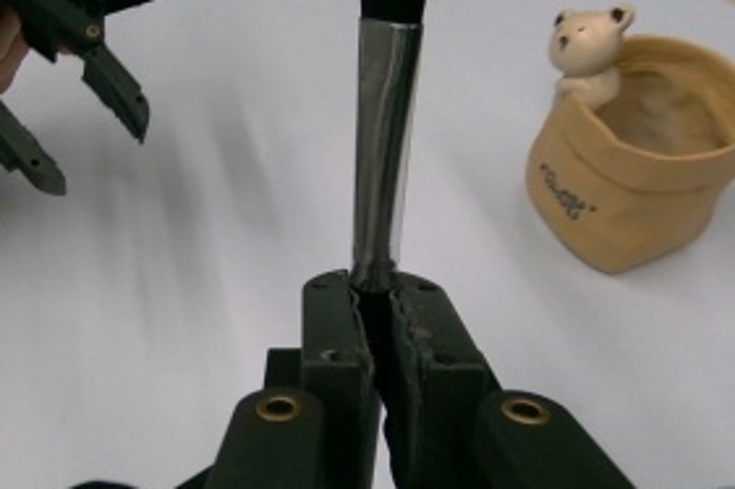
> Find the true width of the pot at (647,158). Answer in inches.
Roughly 3.0 in
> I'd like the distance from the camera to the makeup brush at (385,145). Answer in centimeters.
Roughly 8.3 cm
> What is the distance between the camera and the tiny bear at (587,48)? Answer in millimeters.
Roughly 219 mm
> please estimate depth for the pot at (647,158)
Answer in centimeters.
Roughly 21.1 cm
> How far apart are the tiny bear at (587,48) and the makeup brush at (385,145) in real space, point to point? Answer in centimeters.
Roughly 18.0 cm
